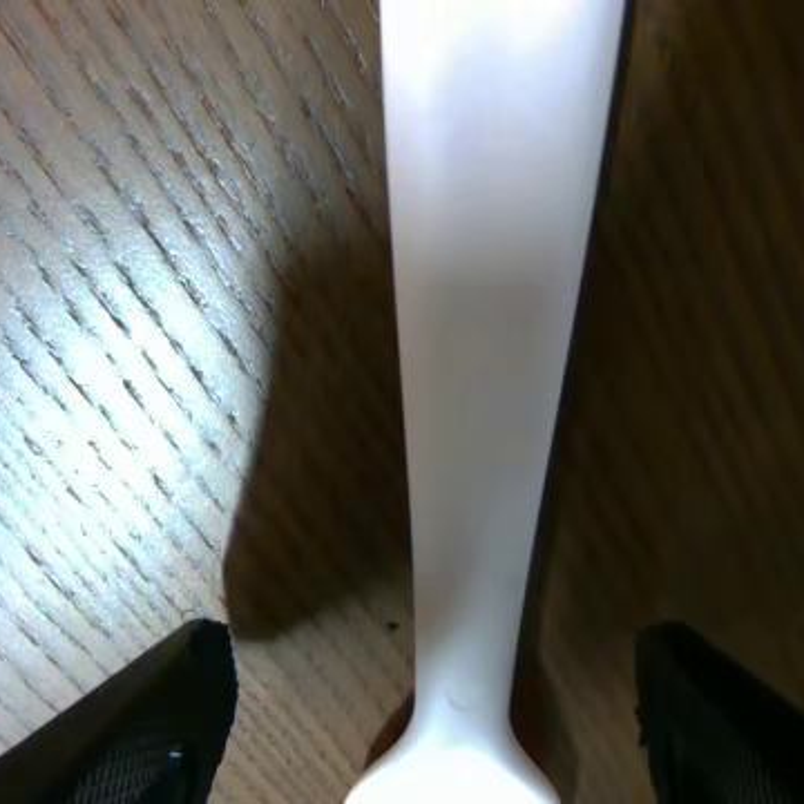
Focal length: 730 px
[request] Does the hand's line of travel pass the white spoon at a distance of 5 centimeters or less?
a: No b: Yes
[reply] a: No
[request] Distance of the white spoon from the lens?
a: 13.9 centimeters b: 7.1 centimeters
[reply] b: 7.1 centimeters
